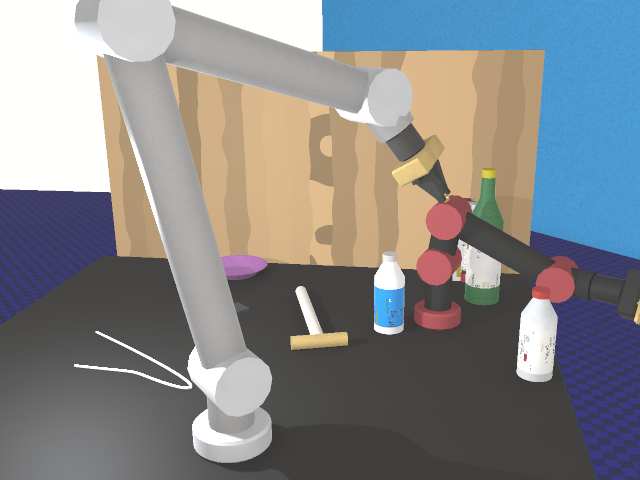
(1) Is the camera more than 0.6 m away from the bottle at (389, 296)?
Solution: Yep
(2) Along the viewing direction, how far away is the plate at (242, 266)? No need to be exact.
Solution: 1.8 m
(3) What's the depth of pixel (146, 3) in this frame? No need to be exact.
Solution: 0.8 m
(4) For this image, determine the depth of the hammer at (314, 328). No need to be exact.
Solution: 1.4 m
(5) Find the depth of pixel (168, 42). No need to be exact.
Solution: 0.8 m
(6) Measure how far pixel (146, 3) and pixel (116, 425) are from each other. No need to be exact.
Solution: 0.7 m
